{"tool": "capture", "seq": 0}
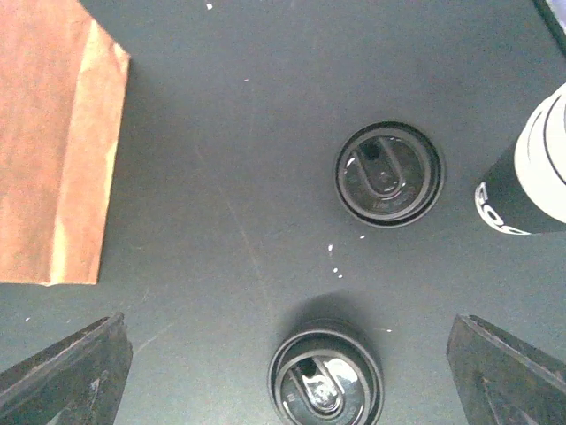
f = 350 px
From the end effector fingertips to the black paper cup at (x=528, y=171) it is 190mm.
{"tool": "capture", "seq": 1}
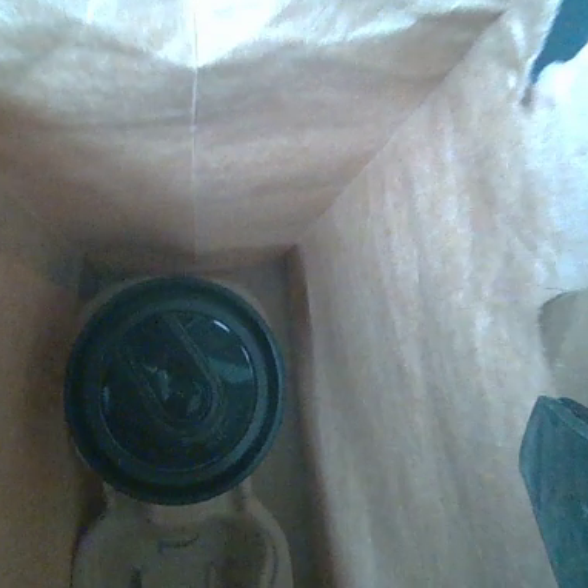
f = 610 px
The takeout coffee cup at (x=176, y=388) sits 238mm from the camera.
